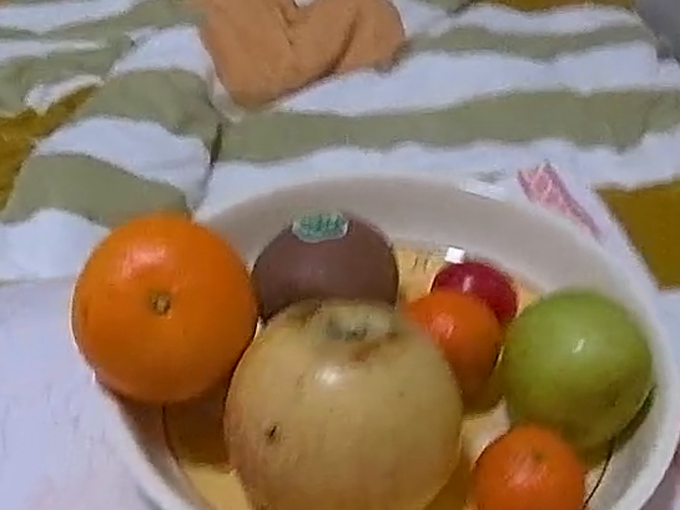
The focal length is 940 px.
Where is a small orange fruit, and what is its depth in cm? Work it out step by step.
Pixel: (164, 303)
Opposite edges: (97, 375), (229, 244)
Size in pixels = √((229 − 97)² + (375 − 244)²) = 186 px
Real size ≈ 5.7 cm
Depth = focal length × real size / size in pixels = 940 × 5.7 / 186 = 28.8 cm
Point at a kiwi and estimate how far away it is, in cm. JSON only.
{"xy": [330, 253], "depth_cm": 32.4}
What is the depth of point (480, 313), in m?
0.310
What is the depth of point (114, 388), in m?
0.293
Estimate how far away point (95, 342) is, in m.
0.284
